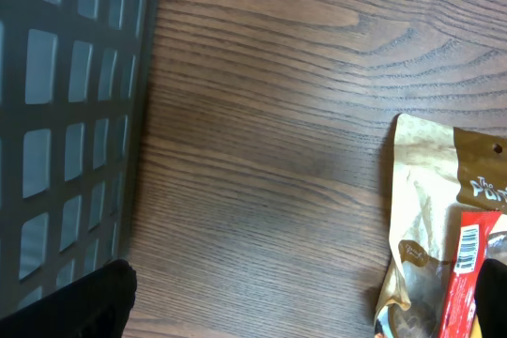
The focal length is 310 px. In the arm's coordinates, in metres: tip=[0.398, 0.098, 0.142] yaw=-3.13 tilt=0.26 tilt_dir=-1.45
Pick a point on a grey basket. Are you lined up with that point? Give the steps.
Grey basket: at (75, 42)
Going straight down, the gripper lands at: (303, 175)
Gap right in the picture ≈ -0.105 m
Gap up in the picture ≈ 0.081 m
Picture right, in the arm's axes = (cos(yaw), sin(yaw)) = (cos(-3.13), sin(-3.13)) = (-1.000, -0.012)
Picture up, in the arm's axes = (-sin(yaw), cos(yaw)) = (0.012, -1.000)
Move = gap right · picture right + gap up · picture up = -0.105 · (-1.000, -0.012) + 0.081 · (0.012, -1.000) = (0.106, -0.080) m
New position = tip + move = (0.398, 0.098) + (0.106, -0.080) = (0.504, 0.018) m
Length of the move = √(0.106² + (-0.080)²) = 0.133 m
Lined up (within 0.02 m)? 0.133 ≥ 0.02, so no
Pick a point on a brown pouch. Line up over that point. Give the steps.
Brown pouch: at (465, 170)
Going straight down, the gripper lands at: (303, 175)
Gap right in the picture ≈ 0.113 m
Gap up in the picture ≈ 0.012 m
Picture right, in the arm's axes = (cos(yaw), sin(yaw)) = (cos(-3.13), sin(-3.13)) = (-1.000, -0.012)
Picture up, in the arm's axes = (-sin(yaw), cos(yaw)) = (0.012, -1.000)
Move = gap right · picture right + gap up · picture up = 0.113 · (-1.000, -0.012) + 0.012 · (0.012, -1.000) = (-0.113, -0.013) m
New position = tip + move = (0.398, 0.098) + (-0.113, -0.013) = (0.285, 0.085) m
Length of the move = √((-0.113)² + (-0.013)²) = 0.114 m
Already lined up (within 0.02 m)? 0.114 ≥ 0.02, so no
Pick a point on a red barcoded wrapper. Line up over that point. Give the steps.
Red barcoded wrapper: at (478, 222)
Going straight down, the gripper lands at: (303, 175)
Gap right in the picture ≈ 0.117 m
Gap up in the picture ≈ -0.019 m
Picture right, in the arm's axes = (cos(yaw), sin(yaw)) = (cos(-3.13), sin(-3.13)) = (-1.000, -0.012)
Picture up, in the arm's axes = (-sin(yaw), cos(yaw)) = (0.012, -1.000)
Move = gap right · picture right + gap up · picture up = 0.117 · (-1.000, -0.012) + (-0.019) · (0.012, -1.000) = (-0.117, 0.018) m
New position = tip + move = (0.398, 0.098) + (-0.117, 0.018) = (0.281, 0.116) m
Length of the move = √((-0.117)² + 0.018²) = 0.118 m
Already lined up (within 0.02 m)? 0.118 ≥ 0.02, so no
